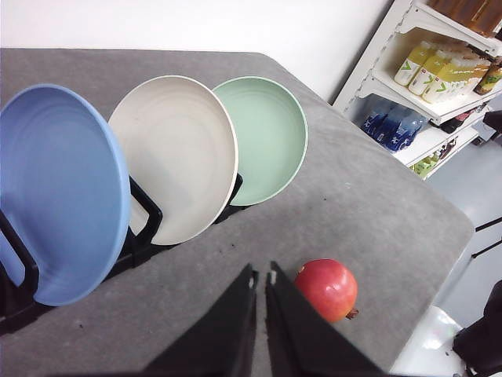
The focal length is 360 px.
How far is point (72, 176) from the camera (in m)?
0.349
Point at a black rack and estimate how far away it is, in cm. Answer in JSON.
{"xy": [20, 310], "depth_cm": 32.8}
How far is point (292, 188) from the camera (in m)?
0.678
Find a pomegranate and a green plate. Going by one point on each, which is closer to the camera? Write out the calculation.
Pomegranate: at (326, 283), depth ≈ 44.8 cm
Green plate: at (267, 117), depth ≈ 56.0 cm
Comparison: 44.8 < 56.0
Answer: pomegranate
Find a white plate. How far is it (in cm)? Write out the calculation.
Position in the image: (173, 129)
Edges: (154, 79), (208, 225)
Size in the image = √((208 - 154)² + (225 - 79)²) = 156 px
Physical size ≈ 19.4 cm
Distance from the camera = focal length · physical size / size in the image = 360 · 19.4 / 156 = 44.8 cm
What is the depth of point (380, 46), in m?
1.534
